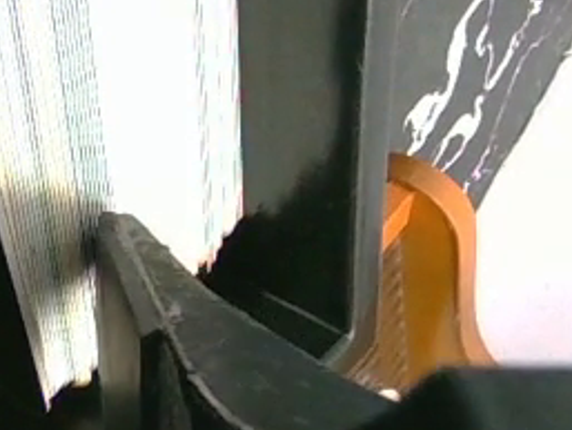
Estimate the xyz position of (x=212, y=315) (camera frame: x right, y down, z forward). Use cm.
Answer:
(-0.8, 1.0, 10.1)

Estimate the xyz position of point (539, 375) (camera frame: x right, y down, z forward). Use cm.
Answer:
(0.9, 0.6, 3.8)

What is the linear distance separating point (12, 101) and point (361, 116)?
6.5 centimetres

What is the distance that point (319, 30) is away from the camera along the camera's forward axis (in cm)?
15.3

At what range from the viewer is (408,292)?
1.233 ft

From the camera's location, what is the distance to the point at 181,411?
0.075 meters

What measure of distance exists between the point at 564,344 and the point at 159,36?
1.230 feet

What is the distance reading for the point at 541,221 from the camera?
19.72 inches

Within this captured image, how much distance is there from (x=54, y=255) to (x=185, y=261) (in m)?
0.039

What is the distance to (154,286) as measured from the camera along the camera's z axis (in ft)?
0.354

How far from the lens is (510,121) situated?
0.466 m

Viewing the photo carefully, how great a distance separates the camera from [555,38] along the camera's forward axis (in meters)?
0.471

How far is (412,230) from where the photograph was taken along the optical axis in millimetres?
344

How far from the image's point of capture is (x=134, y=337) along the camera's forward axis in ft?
0.312

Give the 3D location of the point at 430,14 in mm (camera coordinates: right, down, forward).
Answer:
(48, -70, 354)

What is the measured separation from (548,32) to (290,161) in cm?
31.8
